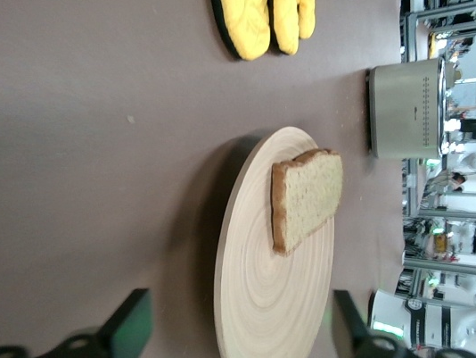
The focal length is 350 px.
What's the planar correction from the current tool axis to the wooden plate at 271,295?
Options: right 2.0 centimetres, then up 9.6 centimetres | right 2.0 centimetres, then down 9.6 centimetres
right 2.0 centimetres, then down 9.6 centimetres
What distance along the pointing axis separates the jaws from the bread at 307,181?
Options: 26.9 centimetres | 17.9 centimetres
26.9 centimetres
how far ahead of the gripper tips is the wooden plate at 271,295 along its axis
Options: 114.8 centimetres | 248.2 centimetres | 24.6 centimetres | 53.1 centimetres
24.6 centimetres
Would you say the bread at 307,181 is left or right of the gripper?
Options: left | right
right
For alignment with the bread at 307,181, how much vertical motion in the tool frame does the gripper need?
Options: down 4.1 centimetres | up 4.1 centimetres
up 4.1 centimetres
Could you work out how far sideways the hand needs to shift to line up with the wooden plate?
Right 2.0 centimetres
